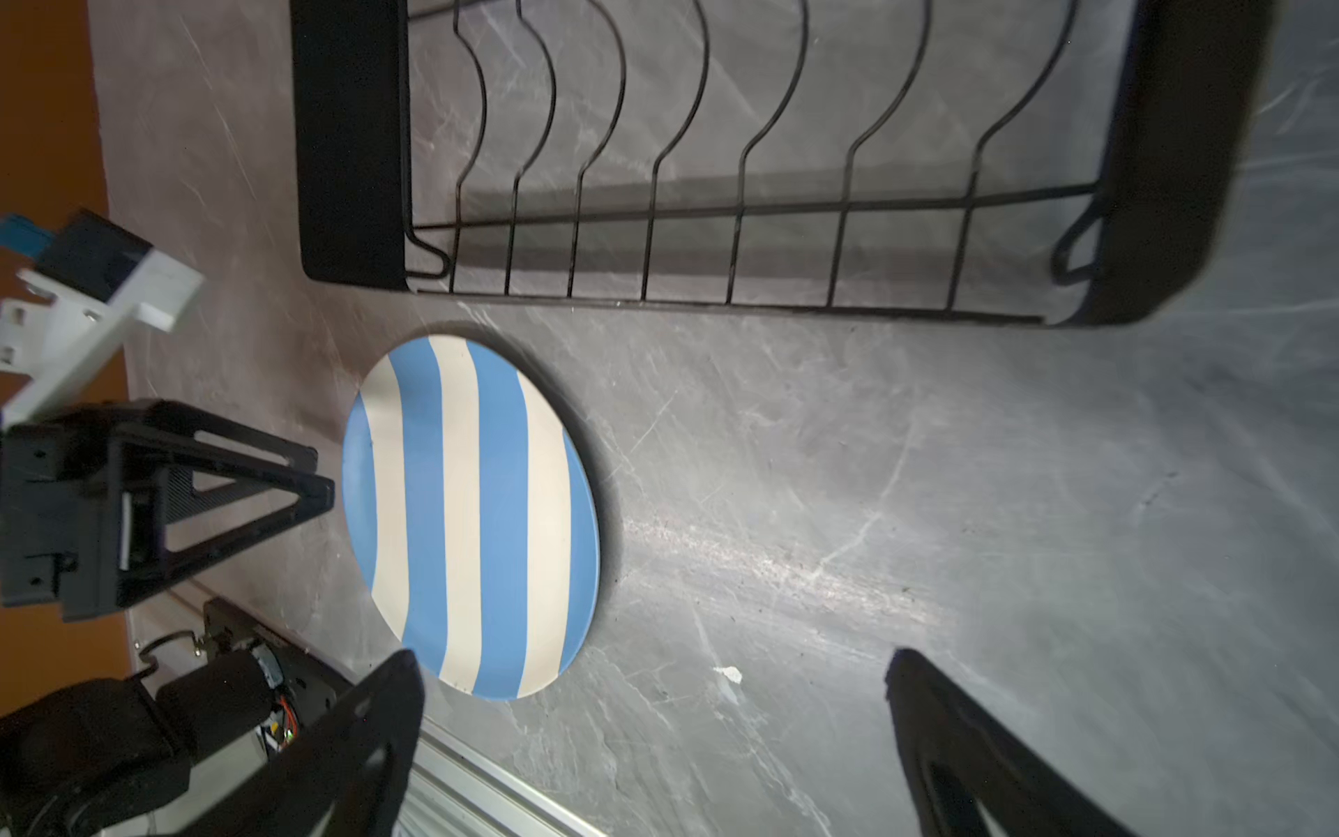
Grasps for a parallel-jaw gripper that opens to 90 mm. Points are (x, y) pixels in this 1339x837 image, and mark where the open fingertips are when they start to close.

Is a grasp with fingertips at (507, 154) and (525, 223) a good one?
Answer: No

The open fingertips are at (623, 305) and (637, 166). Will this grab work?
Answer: No

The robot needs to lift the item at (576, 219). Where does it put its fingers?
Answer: [[521, 97], [528, 275]]

